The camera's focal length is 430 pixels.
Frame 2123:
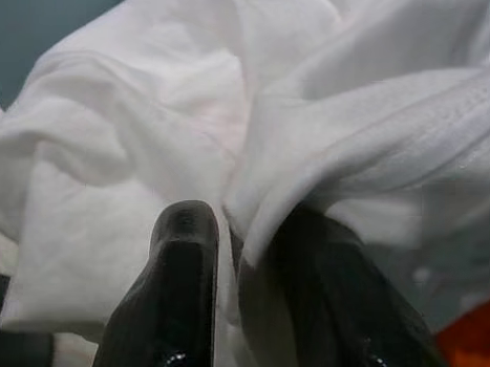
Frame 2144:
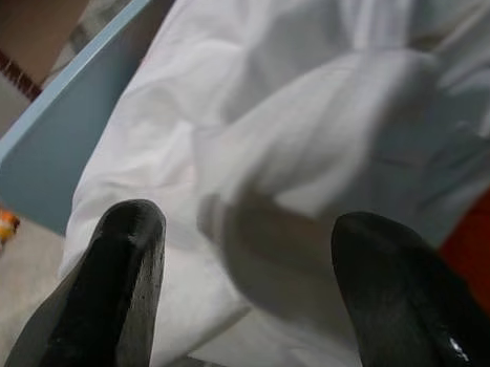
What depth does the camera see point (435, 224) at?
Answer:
Close to 18.7 cm.
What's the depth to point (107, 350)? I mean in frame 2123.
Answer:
It's about 6.0 cm away.
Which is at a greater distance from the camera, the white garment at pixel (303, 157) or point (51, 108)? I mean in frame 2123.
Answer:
It would be point (51, 108).
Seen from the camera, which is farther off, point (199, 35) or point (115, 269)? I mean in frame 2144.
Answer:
point (199, 35)
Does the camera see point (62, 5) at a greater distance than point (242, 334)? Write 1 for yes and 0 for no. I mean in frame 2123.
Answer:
1
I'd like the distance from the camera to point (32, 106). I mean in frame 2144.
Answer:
Maybe 36.4 cm.
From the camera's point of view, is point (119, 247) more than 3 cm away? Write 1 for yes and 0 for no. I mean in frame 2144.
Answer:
1
